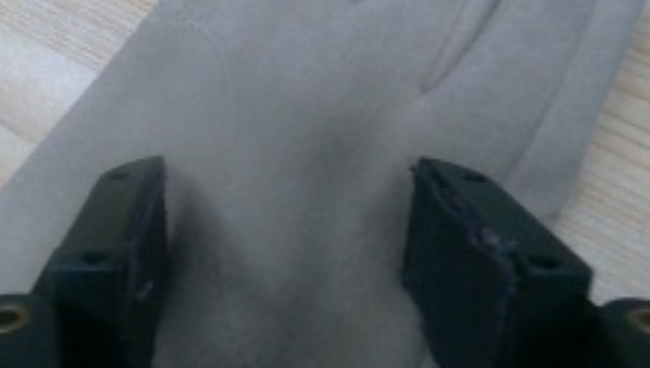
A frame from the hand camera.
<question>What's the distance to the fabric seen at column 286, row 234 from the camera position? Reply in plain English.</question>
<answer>The distance from the camera to the fabric seen at column 286, row 234 is 9.9 cm.</answer>
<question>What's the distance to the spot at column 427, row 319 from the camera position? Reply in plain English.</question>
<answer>The distance from the camera to the spot at column 427, row 319 is 9.3 cm.</answer>
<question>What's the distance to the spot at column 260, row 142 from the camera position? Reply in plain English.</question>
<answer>The distance from the camera to the spot at column 260, row 142 is 10.6 cm.</answer>
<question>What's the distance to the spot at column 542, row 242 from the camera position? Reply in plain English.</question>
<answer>The distance from the camera to the spot at column 542, row 242 is 7.7 cm.</answer>
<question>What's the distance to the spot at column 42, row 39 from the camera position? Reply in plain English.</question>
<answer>The distance from the camera to the spot at column 42, row 39 is 12.8 cm.</answer>
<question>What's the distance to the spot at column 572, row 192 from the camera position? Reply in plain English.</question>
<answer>The distance from the camera to the spot at column 572, row 192 is 11.8 cm.</answer>
